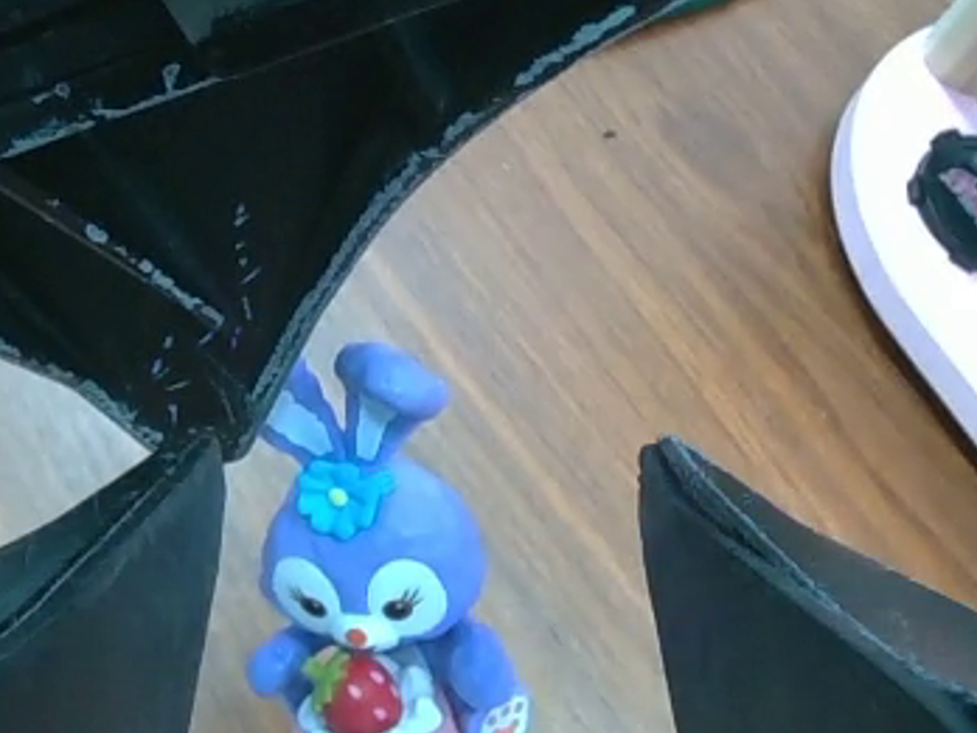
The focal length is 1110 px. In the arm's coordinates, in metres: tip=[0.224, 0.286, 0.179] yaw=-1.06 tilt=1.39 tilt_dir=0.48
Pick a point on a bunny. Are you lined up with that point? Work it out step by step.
Bunny: at (371, 549)
Going straight down, the gripper lands at: (424, 458)
Offset right in the image ≈ -0.004 m
Offset up in the image ≈ -0.005 m
Image right, in the arm's axes = (cos(yaw), sin(yaw)) = (cos(-1.06), sin(-1.06)) = (0.489, -0.872)
Image up, in the arm's axes = (-sin(yaw), cos(yaw)) = (0.872, 0.489)
Move = offset right × image right + offset up × image up = -0.004 × (0.489, -0.872) + (-0.005) × (0.872, 0.489) = (-0.006, 0.001) m
Target = tip + move = (0.224, 0.286) + (-0.006, 0.001) = (0.218, 0.287) m
Length of the move = √((-0.006)² + 0.001²) = 0.006 m
Lined up (within 0.02 m)? 0.006 < 0.02, so yes
